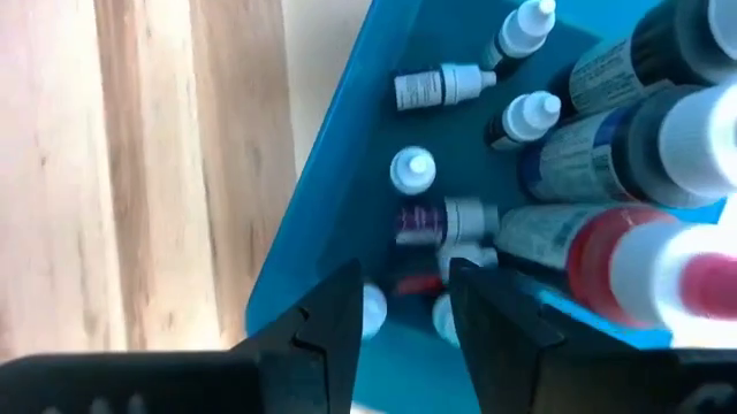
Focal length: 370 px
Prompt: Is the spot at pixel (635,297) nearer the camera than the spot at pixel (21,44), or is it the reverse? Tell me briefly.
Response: The spot at pixel (635,297), it seems.

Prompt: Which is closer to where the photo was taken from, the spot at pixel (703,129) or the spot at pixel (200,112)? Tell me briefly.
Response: The spot at pixel (703,129) is in front.

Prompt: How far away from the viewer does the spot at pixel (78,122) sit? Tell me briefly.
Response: Looks like 169 millimeters.

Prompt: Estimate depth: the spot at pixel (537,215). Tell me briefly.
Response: Looks like 145 millimeters.

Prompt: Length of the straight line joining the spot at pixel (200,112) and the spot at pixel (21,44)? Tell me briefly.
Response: About 86 millimeters apart.

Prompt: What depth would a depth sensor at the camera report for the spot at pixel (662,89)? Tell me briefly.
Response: 114 millimeters from the camera.

